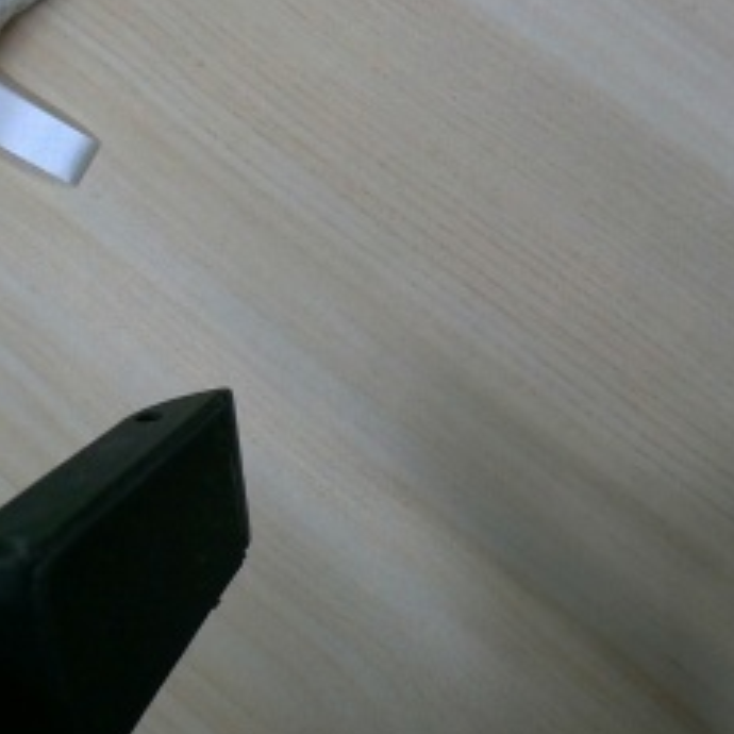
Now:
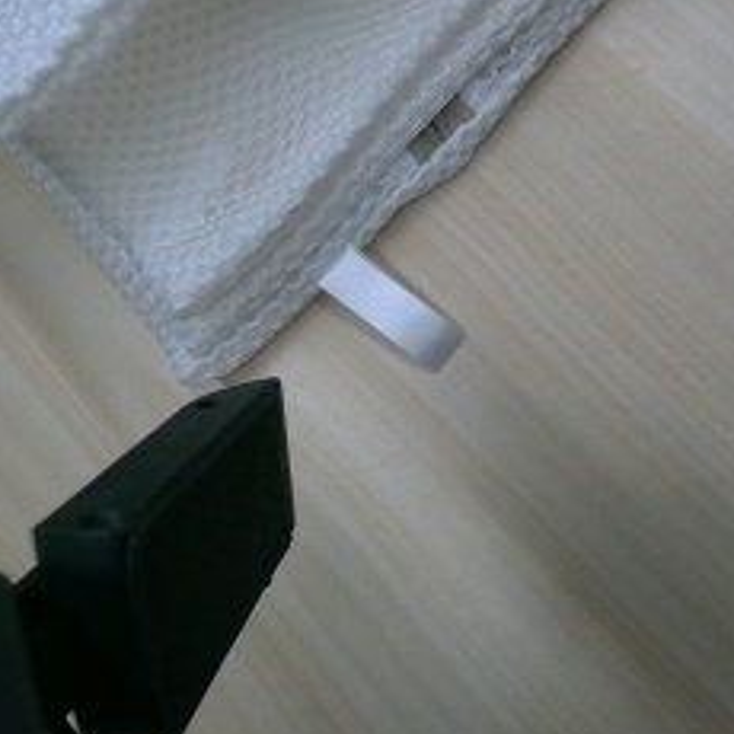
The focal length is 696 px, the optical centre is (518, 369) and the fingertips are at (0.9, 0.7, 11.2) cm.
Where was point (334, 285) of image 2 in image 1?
out of view
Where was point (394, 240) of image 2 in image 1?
[15, 55]
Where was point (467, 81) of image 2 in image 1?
out of view
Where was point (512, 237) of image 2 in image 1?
[135, 35]
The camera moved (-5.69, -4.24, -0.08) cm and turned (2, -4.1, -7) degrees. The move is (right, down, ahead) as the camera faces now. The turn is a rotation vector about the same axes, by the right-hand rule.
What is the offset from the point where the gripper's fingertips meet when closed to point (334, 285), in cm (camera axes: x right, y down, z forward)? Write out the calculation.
In image 1: out of view, so can't triangulate
Depth by eye ≈ 14.9 cm
Right of the camera = (x - centre x) × depth / focal length = (334 - 518) × 14.9 / 696 = -3.9 cm
Down from the camera = (y - centre y) × depth / focal length = (285 - 369) × 14.9 / 696 = -1.8 cm
From the fingertips = (right, down, depth) - fingertips = (-3.9, -1.8, 14.9) - (0.9, 0.7, 11.2) = (-4.8, -2.5, 3.7) cm
Between the fingers? no
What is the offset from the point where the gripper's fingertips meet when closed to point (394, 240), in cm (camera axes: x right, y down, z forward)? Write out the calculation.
In image 1: (15, 55)
Lens distortion: small
Without the rotation = (15, 55) rotated by (-2, 4.1, 7) degrees = (131, 45)
Shift in x = 131 - 394 = -263 px
Pixels from centre = 131 - 518 = -387 px
Depth = (focal length × move right - pixels from centre × move ahead) / shift = (696 × (-5.69) - (-387) × (-0.08)) / (-263) = (-3960.24 - 30.96) / (-263) = -3991.2 / (-263) = 15.2 cm
Right of the camera = (x - centre x) × depth / focal length = (394 - 518) × 15.2 / 696 = -2.7 cm
Down from the camera = (y - centre y) × depth / focal length = (240 - 369) × 15.2 / 696 = -2.8 cm
From the fingertips = (right, down, depth) - fingertips = (-2.7, -2.8, 15.2) - (0.9, 0.7, 11.2) = (-3.6, -3.5, 4.0) cm
Between the fingers? no
